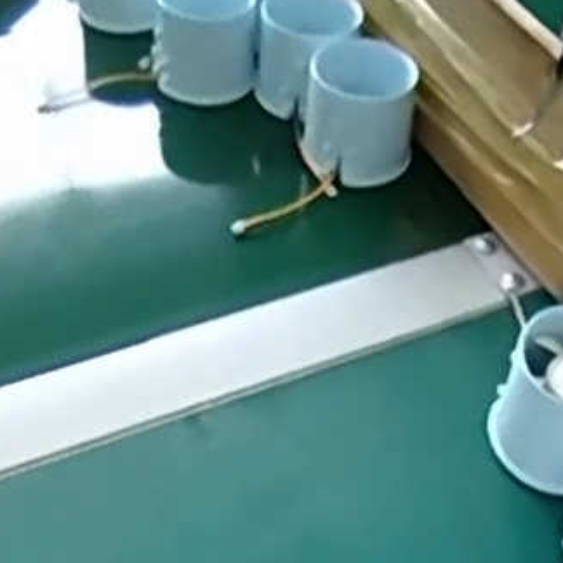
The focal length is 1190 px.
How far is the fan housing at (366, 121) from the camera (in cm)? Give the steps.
Endpoints: (358, 37), (358, 188)
True size ≈ 7.4 cm
Apparent size = 188 - 37 = 151 px
Depth = focal length · true size / apparent size = 1190 · 7.4 / 151 = 58.3 cm
